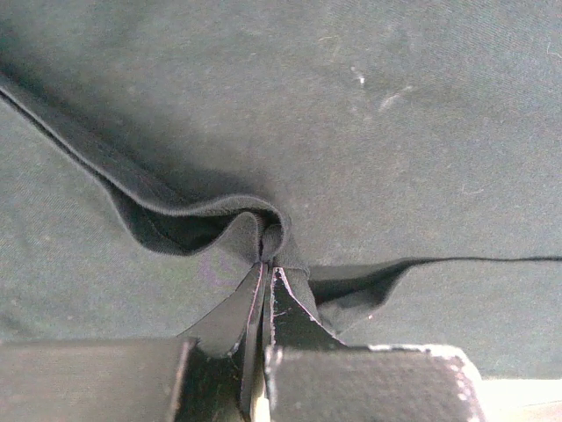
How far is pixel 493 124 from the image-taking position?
0.506 feet

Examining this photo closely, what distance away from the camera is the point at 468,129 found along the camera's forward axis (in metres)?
0.154

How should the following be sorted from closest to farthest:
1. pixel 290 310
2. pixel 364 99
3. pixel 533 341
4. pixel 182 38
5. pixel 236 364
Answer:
pixel 236 364 → pixel 290 310 → pixel 182 38 → pixel 364 99 → pixel 533 341

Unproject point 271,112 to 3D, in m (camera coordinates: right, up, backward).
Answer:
(-0.006, 0.041, -0.139)

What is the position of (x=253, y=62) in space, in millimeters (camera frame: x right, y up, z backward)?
(-13, 56, -128)

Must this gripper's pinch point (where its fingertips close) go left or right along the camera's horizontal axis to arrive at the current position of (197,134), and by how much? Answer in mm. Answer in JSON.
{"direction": "left", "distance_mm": 29}

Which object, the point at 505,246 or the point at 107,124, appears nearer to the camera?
the point at 107,124

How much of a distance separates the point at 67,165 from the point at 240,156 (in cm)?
7.2

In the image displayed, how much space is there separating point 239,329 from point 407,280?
15.0cm

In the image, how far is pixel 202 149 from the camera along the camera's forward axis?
14.5 cm

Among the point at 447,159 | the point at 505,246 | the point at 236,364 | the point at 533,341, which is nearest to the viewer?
the point at 236,364

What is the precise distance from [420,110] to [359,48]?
39 millimetres

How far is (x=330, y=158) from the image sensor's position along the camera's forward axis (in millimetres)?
154

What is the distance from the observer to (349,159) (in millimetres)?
156

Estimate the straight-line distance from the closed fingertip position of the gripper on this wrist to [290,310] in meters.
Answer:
0.057

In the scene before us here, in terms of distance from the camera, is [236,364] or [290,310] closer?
[236,364]

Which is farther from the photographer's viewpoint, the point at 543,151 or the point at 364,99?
the point at 543,151

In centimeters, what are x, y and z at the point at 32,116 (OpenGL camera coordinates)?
(-9.0, 3.5, -12.1)

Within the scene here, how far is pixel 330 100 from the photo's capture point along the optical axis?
0.139m

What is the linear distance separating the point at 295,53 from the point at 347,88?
2.5 centimetres

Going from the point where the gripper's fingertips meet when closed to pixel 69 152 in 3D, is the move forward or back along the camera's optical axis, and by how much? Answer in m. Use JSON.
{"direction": "back", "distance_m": 0.022}

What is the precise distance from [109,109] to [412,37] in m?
0.119

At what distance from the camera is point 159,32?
118 millimetres

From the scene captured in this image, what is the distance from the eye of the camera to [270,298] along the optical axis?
10.2cm

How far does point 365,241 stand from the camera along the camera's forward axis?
0.607 ft

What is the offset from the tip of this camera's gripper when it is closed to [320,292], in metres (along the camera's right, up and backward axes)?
(0.029, -0.022, -0.056)
